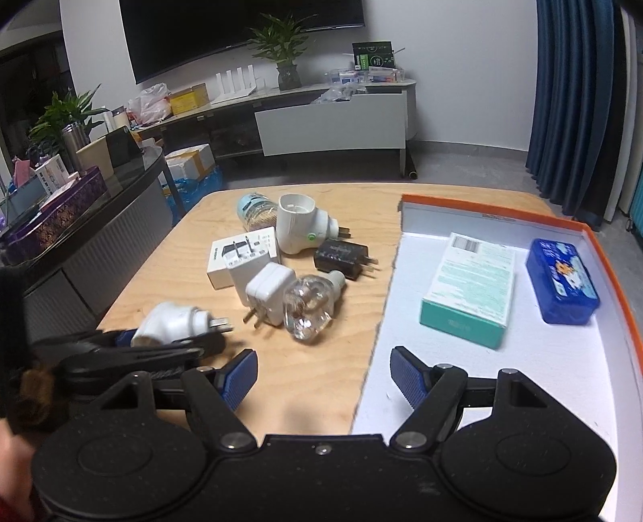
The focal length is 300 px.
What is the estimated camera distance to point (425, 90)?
123.3 cm

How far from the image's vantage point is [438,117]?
4.355 ft

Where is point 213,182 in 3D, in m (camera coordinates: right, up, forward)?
(-0.514, 0.466, 1.291)

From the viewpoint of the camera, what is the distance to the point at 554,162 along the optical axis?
937mm

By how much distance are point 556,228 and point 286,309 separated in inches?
11.50

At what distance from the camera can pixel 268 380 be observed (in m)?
0.216

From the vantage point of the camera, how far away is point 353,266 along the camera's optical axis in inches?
10.90

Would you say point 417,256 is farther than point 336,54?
No

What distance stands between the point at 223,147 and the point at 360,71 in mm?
755

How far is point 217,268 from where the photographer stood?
286 millimetres

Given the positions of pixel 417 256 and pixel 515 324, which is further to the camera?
pixel 417 256

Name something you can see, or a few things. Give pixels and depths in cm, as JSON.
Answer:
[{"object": "orange-rimmed white box", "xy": [498, 211], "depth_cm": 27.1}, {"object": "teal carton", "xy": [470, 289], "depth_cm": 21.3}, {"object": "blue tin", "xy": [562, 281], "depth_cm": 20.0}]

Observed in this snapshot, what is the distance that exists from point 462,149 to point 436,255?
1.478m

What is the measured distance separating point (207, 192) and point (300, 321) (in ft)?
4.006

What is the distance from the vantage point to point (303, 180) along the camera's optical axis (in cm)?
136.2

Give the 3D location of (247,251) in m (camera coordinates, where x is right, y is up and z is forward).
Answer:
(-0.067, 0.027, 0.260)

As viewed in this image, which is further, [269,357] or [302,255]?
[302,255]

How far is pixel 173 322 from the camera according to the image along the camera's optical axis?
20.6 cm
